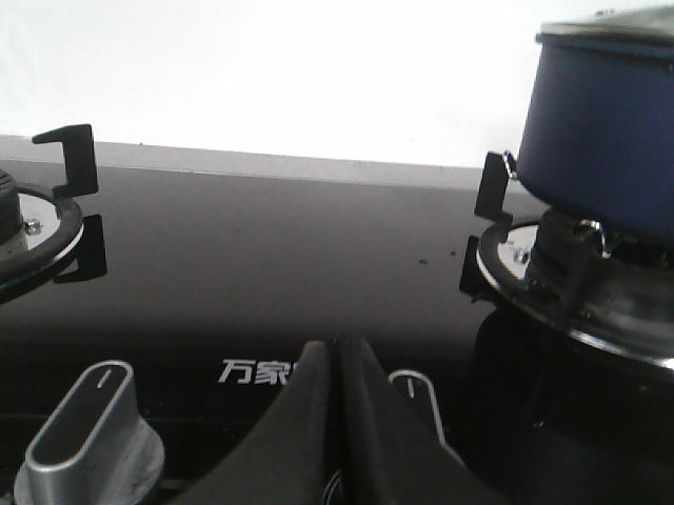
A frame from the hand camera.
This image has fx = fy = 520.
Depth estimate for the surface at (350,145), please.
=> 0.552 meters
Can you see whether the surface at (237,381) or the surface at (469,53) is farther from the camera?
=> the surface at (469,53)
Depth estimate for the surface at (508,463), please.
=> 0.198 meters
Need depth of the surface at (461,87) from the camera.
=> 0.532 meters
